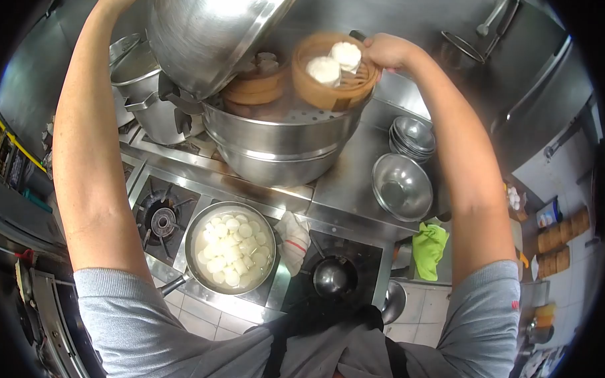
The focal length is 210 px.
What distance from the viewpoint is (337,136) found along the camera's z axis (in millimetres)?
462

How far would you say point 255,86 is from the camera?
34.7 centimetres

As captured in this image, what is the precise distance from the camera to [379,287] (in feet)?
2.085

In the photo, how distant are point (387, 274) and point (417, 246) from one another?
0.534 feet

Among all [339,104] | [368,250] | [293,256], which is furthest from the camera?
[368,250]

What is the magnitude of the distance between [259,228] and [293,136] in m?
0.332

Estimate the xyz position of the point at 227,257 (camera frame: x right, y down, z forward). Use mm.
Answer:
(-238, 217, 593)

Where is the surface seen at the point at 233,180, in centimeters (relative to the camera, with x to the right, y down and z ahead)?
(-25.9, -3.1, 73.6)

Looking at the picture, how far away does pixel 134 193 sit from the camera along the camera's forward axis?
685 millimetres

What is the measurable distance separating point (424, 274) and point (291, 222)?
1.592 feet

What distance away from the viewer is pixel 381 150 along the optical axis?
71.5 centimetres

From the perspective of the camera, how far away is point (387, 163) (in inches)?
22.32

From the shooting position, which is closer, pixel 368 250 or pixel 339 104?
pixel 339 104

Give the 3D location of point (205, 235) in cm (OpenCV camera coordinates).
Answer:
(-31.7, 15.2, 60.8)

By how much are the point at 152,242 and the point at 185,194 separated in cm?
25.0

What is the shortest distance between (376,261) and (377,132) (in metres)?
0.483

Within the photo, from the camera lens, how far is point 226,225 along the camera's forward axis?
2.076ft

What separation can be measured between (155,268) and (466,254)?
87.4 centimetres

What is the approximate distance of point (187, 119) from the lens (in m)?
0.387

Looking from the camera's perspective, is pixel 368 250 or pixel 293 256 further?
pixel 368 250

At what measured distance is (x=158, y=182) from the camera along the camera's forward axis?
710 mm

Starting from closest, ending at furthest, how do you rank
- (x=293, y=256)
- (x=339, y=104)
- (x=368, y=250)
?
(x=339, y=104), (x=293, y=256), (x=368, y=250)
